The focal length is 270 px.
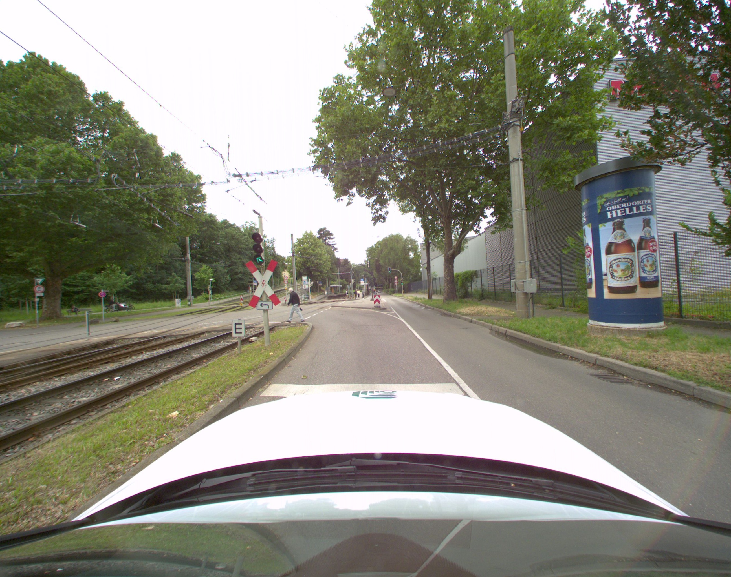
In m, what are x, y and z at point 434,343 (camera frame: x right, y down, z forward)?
(1.80, 1.57, 7.73)

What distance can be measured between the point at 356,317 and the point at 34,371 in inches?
458

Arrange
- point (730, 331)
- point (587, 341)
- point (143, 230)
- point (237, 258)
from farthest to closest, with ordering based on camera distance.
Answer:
point (237, 258) → point (143, 230) → point (730, 331) → point (587, 341)

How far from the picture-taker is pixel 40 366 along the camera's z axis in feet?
24.5

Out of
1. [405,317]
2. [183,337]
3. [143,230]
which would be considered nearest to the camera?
[183,337]

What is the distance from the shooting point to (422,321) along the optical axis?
42.4 feet

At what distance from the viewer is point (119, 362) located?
765cm

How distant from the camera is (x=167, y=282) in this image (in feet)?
172

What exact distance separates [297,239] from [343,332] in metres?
52.5

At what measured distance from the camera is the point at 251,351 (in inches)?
260

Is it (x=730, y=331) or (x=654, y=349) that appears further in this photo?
(x=730, y=331)

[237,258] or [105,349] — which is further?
[237,258]

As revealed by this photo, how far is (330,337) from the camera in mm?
8819

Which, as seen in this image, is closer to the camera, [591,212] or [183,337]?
[591,212]

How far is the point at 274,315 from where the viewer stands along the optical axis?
1919cm

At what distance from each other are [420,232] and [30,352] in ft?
89.3

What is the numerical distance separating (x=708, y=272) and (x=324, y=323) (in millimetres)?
19506

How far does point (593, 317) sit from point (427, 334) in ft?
14.6

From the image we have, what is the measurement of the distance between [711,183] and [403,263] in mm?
64547

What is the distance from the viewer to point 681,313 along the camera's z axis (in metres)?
8.13

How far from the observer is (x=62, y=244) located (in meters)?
22.4

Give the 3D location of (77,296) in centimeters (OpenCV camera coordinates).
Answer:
(-4451, 151, 4153)

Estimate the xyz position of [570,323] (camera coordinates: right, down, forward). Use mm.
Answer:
(5850, 1064, 8008)
